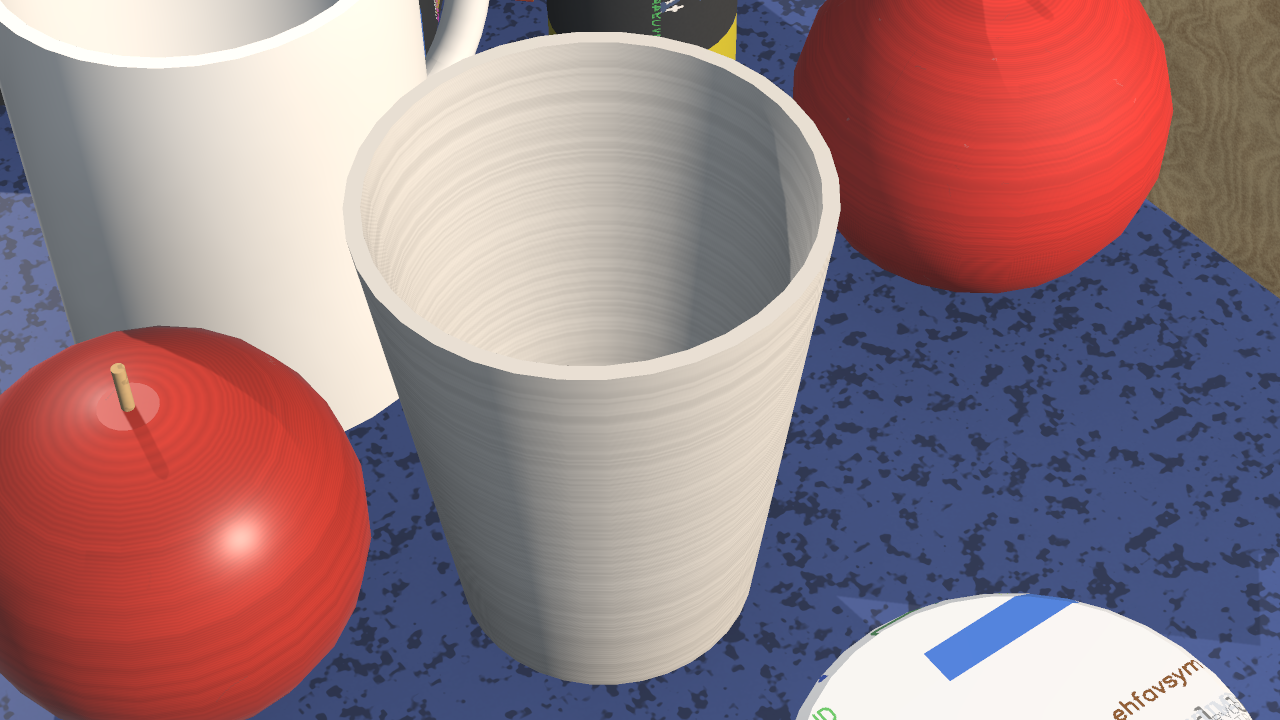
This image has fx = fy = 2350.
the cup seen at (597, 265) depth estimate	46.3 cm
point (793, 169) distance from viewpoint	41.8 cm
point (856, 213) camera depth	49.8 cm
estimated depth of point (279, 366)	43.9 cm
